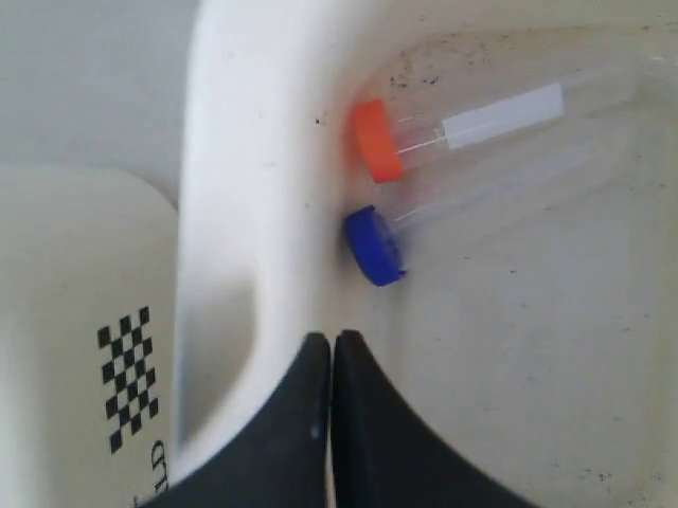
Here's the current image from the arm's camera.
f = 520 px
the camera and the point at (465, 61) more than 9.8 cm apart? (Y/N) Y
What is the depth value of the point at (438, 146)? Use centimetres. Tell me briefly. The point at (438, 146) is at a depth of 22.2 cm.
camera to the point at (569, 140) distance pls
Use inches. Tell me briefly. In camera coordinates, the point at (569, 140) has a depth of 8.3 in.
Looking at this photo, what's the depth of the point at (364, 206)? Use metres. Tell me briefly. The estimated depth of the point at (364, 206) from the camera is 0.218 m.
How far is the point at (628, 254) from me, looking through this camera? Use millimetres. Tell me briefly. Looking through the camera, the point at (628, 254) is about 212 mm away.
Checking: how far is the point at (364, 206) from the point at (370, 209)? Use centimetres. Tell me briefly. The point at (364, 206) and the point at (370, 209) are 0.5 cm apart.
